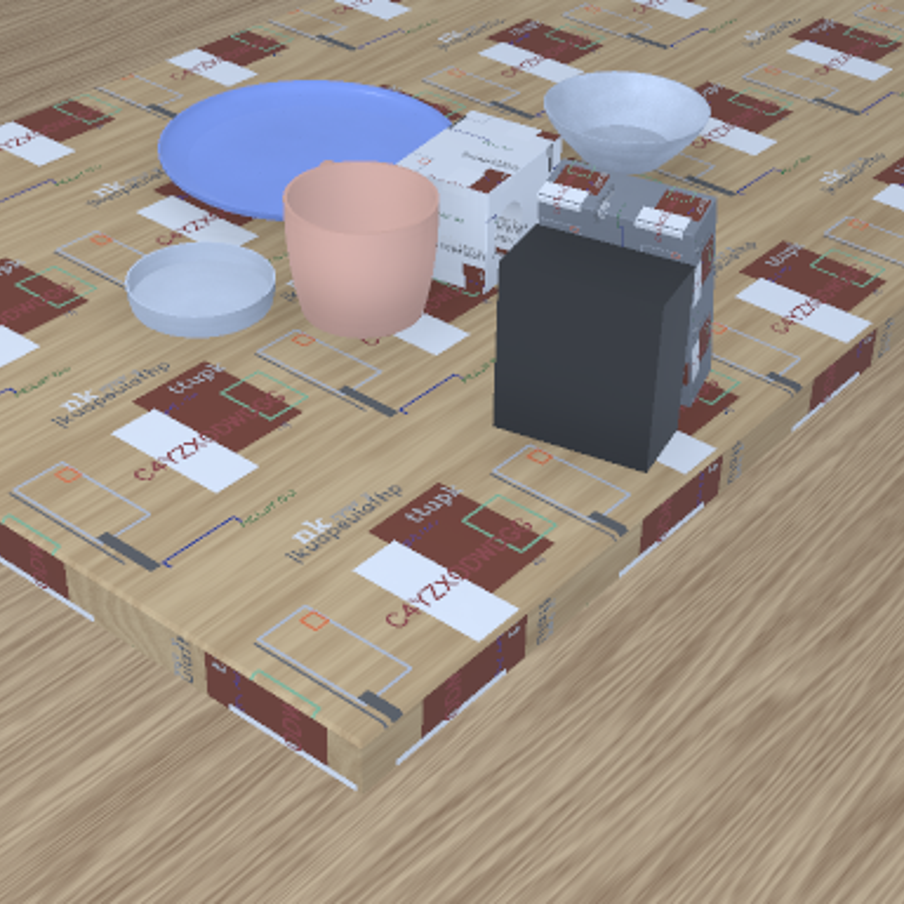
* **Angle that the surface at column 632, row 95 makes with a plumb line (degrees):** 36
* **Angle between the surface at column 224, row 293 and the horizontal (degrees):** 0
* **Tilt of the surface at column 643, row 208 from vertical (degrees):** 77
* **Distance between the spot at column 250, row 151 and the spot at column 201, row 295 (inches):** 7
